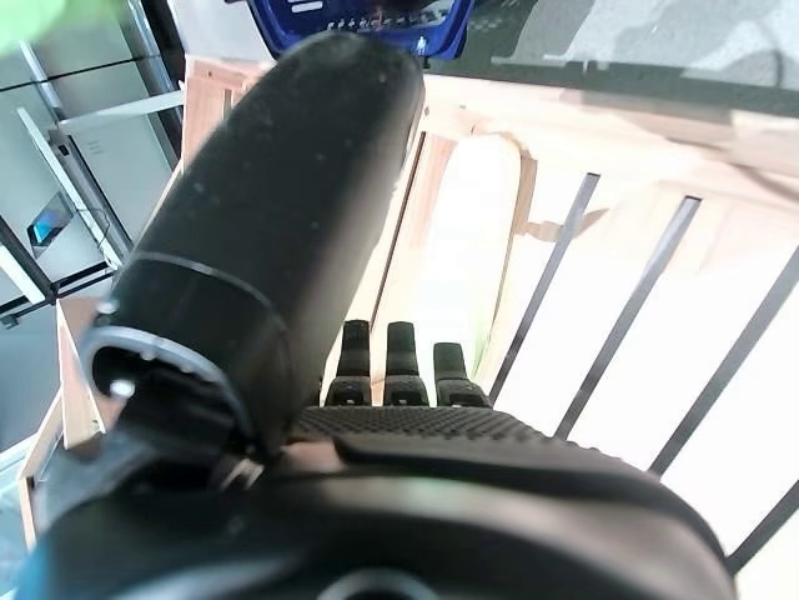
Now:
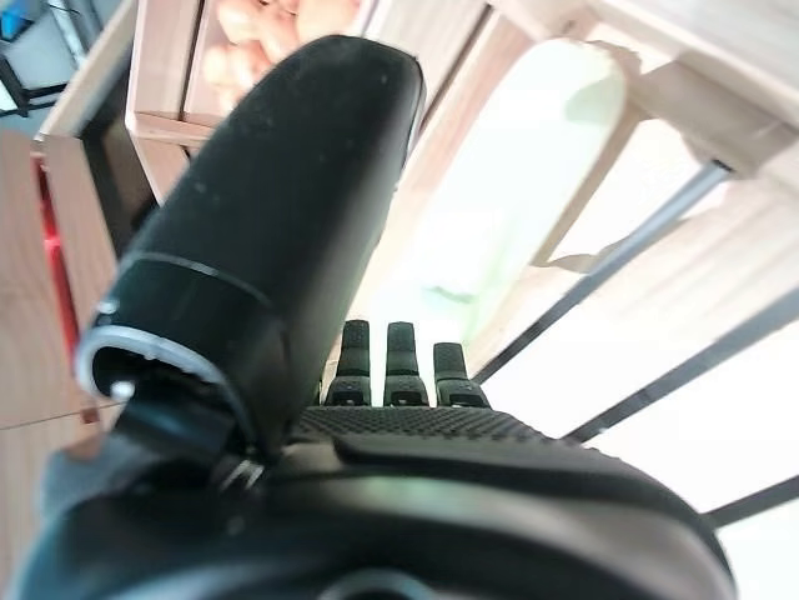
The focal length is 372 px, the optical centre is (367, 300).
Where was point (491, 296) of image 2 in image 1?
[485, 288]
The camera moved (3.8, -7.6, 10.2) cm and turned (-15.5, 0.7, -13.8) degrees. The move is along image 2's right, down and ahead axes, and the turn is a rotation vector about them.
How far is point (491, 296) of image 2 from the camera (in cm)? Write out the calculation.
Match in image 1: (485, 288)
Lens distortion: small
Without the rotation = (485, 288) rotated by (15.5, -0.7, 13.8) degrees = (496, 215)
Parallax in y = 215 − 296 = -81 px
Pixels from centre = 215 − 300 = -85 px
Depth = (focal length × move down − pixels from centre × move ahead) / parallax = (372 × (-7.6) − (-85) × 10.2) / (-81) = (-2827.2 − (-867)) / (-81) = -1960.2 / (-81) = 24.2 cm
